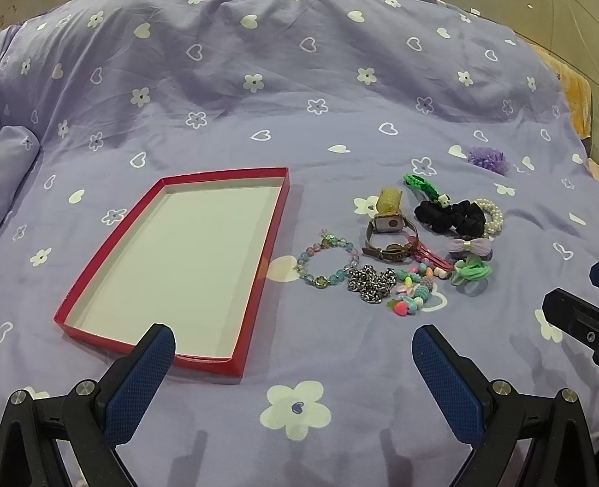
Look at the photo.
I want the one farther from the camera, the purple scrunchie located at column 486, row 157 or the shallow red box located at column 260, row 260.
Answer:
purple scrunchie
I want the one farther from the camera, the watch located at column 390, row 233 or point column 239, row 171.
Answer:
point column 239, row 171
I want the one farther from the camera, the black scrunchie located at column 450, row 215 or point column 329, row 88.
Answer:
point column 329, row 88
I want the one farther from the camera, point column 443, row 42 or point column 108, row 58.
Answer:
point column 443, row 42
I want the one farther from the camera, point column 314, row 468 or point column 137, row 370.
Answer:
point column 314, row 468
